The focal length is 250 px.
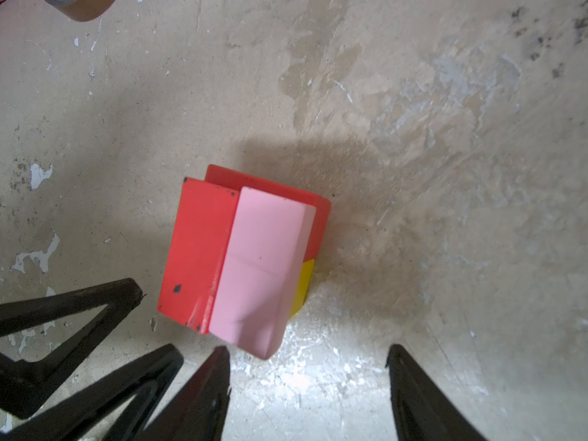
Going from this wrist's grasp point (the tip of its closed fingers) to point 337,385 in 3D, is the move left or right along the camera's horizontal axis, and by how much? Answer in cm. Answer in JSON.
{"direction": "right", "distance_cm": 1.9}

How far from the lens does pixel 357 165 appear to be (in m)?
0.131

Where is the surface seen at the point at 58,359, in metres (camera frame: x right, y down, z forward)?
(-0.129, 0.072, 0.145)

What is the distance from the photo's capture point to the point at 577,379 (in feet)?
0.317

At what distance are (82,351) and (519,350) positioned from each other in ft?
0.731

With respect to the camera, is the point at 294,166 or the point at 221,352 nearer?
the point at 221,352

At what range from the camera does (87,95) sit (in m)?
0.209

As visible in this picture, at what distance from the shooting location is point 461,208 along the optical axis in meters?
0.113

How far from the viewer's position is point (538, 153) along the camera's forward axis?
0.339ft

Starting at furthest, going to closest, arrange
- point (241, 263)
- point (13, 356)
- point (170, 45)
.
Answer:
point (13, 356), point (170, 45), point (241, 263)

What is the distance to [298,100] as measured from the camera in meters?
0.145

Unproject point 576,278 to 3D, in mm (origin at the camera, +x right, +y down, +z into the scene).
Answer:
(119, 23, 98)

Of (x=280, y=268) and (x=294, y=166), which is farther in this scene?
(x=294, y=166)

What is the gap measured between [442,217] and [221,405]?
0.119 m

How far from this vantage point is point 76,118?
0.213 meters

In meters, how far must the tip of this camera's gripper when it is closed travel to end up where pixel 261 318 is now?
0.022

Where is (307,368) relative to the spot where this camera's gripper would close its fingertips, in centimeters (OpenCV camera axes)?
(0.4, 2.7, 4.3)

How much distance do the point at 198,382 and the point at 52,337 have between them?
220 mm

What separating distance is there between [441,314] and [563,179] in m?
0.076

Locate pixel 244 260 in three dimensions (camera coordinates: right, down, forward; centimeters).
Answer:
(-1.9, 1.5, 10.2)

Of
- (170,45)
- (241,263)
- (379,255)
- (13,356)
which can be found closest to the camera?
(241,263)

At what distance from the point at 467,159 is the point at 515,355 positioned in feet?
0.279

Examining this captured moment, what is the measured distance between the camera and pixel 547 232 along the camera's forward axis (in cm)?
10.1

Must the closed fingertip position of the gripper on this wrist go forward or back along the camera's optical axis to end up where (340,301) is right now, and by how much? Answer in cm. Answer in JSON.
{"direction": "forward", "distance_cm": 3.8}

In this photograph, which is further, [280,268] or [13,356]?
[13,356]

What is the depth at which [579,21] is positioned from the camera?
0.100 m

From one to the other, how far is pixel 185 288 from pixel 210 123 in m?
0.102
